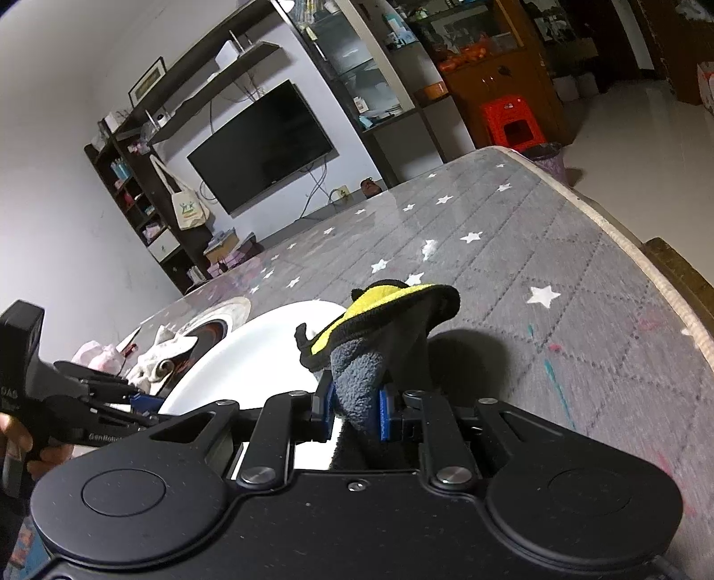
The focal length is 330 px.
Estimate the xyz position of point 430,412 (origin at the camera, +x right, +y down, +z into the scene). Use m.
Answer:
(0.019, 0.031, 0.082)

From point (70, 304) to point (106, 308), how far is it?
31.2 cm

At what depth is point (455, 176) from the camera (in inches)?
19.04

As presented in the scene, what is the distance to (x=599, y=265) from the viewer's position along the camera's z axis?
19.1 cm

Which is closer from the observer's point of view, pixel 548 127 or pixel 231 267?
pixel 548 127

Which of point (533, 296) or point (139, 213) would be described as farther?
point (139, 213)

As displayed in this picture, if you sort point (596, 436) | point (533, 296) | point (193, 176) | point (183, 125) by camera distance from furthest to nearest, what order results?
point (193, 176), point (183, 125), point (533, 296), point (596, 436)

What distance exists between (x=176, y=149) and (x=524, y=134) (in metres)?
2.589

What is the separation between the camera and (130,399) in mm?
255

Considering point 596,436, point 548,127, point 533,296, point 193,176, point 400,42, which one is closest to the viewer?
point 596,436

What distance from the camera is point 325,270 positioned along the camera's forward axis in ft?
1.427

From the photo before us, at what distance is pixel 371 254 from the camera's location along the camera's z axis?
404 mm

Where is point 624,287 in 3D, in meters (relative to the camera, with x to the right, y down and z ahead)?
(0.173, -0.006, 0.165)

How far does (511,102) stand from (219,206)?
7.529 ft

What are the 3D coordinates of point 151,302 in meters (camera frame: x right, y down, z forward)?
(-1.661, 0.053, 2.341)

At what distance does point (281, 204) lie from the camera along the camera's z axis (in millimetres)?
2494

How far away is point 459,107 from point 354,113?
2.379 ft

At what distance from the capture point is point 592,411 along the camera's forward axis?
126 mm

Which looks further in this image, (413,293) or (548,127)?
(548,127)

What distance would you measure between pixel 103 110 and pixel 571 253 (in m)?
3.288

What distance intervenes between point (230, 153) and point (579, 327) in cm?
258.6

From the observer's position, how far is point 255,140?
2.167 metres

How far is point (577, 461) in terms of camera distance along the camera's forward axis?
0.051m
